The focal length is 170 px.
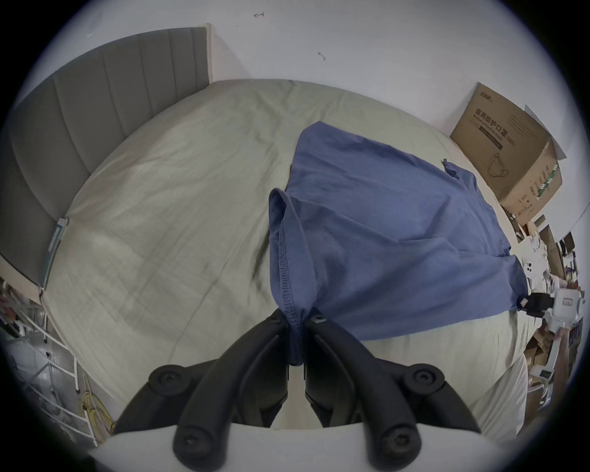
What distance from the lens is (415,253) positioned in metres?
0.193

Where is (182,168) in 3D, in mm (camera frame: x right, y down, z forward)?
(-184, -112, 234)

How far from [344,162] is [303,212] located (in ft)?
0.469

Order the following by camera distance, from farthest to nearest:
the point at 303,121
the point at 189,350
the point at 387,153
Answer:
1. the point at 303,121
2. the point at 387,153
3. the point at 189,350

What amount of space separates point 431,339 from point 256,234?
249 mm

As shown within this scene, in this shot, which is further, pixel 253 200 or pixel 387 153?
pixel 387 153

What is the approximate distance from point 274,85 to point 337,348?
851mm

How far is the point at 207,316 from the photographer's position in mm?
139

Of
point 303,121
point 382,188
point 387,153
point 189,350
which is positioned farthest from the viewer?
point 303,121

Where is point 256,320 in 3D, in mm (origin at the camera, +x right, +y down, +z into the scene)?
(-35, 76, 144)

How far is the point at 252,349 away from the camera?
6.1 cm

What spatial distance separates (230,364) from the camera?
0.166 ft

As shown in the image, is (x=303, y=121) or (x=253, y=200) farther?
(x=303, y=121)

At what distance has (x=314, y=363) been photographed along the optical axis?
2.86 inches

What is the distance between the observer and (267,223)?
19.7cm

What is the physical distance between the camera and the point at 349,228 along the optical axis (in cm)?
20.2

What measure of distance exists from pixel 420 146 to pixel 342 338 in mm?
603

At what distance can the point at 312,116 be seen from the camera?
0.373 meters

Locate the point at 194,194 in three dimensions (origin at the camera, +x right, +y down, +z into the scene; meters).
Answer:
(-0.137, -0.057, 0.208)

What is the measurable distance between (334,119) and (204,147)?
32.6 cm

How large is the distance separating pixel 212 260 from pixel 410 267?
0.229m

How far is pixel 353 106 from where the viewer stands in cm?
48.7

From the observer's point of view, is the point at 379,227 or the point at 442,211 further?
the point at 442,211
